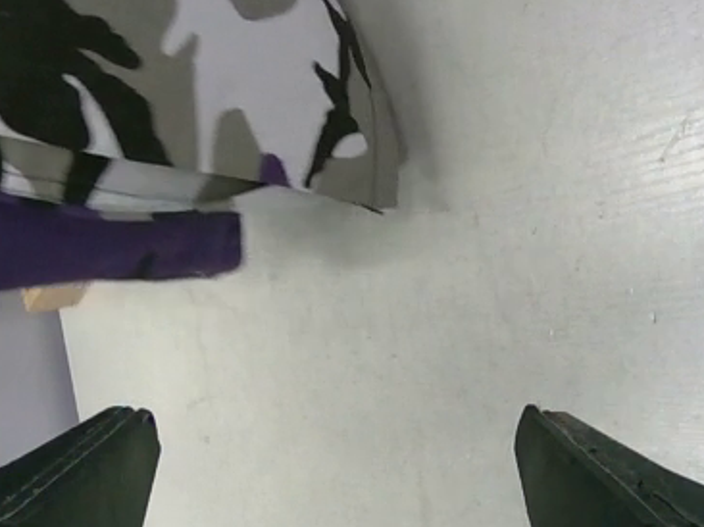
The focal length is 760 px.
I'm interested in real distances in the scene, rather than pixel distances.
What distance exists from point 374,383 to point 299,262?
100 millimetres

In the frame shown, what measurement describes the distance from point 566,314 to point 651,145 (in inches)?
3.45

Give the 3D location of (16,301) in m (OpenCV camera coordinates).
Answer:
(-0.385, 0.043, 0.857)

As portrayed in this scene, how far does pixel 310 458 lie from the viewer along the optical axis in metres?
0.533

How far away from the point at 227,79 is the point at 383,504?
0.283 m

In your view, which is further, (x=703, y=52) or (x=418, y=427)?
(x=418, y=427)

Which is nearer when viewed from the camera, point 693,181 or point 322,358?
point 693,181

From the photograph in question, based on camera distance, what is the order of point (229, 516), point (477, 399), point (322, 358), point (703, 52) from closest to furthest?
1. point (703, 52)
2. point (477, 399)
3. point (322, 358)
4. point (229, 516)

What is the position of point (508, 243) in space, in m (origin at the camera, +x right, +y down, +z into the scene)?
(0.079, -0.010, 0.385)

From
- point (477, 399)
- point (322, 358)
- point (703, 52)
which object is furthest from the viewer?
point (322, 358)

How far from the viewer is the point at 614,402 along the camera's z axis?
1.148ft

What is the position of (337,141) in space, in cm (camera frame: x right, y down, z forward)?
(-0.7, -6.0, 38.1)

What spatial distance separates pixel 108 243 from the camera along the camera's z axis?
356mm

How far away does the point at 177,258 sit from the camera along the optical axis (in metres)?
0.386

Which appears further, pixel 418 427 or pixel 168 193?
pixel 418 427

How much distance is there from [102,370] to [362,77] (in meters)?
0.516

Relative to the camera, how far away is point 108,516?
117 mm

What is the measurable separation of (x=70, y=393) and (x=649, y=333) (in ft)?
2.399

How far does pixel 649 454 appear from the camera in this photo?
34.0cm

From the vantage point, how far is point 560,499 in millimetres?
120

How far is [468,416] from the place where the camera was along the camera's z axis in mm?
419

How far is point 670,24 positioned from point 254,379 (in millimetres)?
379

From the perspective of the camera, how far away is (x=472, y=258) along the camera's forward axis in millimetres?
404
